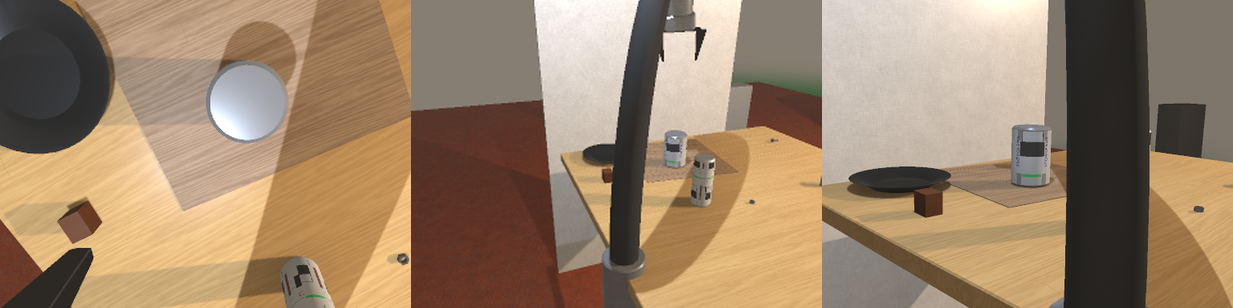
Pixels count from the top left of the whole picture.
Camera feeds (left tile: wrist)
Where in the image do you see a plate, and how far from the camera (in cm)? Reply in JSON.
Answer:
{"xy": [27, 71], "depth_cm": 43.3}

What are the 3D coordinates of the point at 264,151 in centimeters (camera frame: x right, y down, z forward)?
(7.3, -0.4, 43.9)

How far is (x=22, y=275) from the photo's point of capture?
144.6cm

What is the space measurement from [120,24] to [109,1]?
0.088 ft

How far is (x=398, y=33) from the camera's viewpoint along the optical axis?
39.3 centimetres

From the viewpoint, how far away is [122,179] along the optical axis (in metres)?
0.463

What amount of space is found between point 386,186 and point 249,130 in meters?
0.231

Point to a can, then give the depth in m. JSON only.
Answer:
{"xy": [247, 101], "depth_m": 0.316}

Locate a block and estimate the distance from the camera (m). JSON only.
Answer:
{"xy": [79, 222], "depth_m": 0.445}

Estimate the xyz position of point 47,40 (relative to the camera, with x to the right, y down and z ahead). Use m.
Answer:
(-0.173, -0.126, 0.422)

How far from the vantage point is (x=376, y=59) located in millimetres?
401

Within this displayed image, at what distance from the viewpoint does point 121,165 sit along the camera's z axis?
459 millimetres

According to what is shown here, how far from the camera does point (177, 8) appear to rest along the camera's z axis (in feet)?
1.331

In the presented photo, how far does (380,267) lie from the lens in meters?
0.468

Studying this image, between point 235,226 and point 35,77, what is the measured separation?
29.3 cm

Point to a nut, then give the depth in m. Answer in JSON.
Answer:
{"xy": [404, 261], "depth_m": 0.459}

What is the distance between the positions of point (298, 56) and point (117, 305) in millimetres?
402

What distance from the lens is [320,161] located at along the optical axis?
1.437ft
